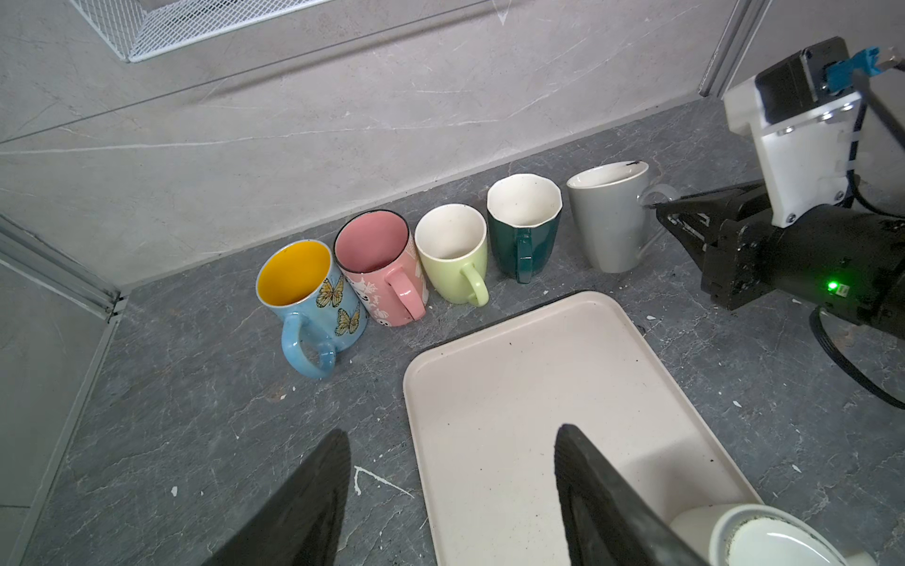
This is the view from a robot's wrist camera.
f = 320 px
[INFO] the grey mug at [610, 221] approach depth from the gripper tips: 26 centimetres.
[INFO] the grey mug at [610, 221] sideways distance from gripper: Right by 17 centimetres.
